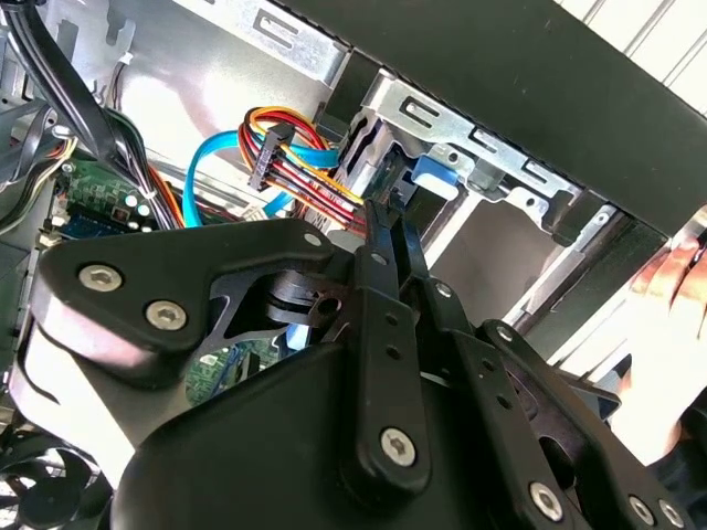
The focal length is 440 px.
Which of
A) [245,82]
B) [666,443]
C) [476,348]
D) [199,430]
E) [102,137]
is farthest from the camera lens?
[666,443]

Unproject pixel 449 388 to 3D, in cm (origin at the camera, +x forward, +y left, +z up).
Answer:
(9.2, -2.0, -2.7)

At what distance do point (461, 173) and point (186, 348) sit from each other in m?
0.115

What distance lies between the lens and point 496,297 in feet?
0.722

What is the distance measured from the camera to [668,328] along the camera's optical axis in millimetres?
358

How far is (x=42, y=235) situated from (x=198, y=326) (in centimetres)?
28.3

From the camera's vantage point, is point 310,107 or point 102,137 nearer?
point 102,137

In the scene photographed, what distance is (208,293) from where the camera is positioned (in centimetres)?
8.0

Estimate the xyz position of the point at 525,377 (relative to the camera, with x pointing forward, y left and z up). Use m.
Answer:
(0.105, -0.042, -0.028)

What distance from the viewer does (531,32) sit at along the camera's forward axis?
0.117 meters

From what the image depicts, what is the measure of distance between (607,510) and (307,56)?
125mm

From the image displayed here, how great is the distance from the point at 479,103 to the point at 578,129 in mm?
33

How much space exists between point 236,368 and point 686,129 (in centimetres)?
32.1

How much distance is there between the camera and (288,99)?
0.286 m

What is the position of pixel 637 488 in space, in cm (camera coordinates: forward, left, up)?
(8.2, -5.4, -4.3)

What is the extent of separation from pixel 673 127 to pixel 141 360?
158 millimetres

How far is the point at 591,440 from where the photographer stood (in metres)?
0.090

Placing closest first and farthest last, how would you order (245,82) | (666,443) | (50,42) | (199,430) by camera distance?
1. (199,430)
2. (50,42)
3. (245,82)
4. (666,443)

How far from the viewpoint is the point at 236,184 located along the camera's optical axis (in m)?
0.315

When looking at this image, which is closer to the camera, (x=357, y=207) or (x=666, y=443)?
(x=357, y=207)

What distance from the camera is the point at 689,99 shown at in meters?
0.305

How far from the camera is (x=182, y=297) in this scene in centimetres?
7.5

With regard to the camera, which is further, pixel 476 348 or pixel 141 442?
pixel 476 348
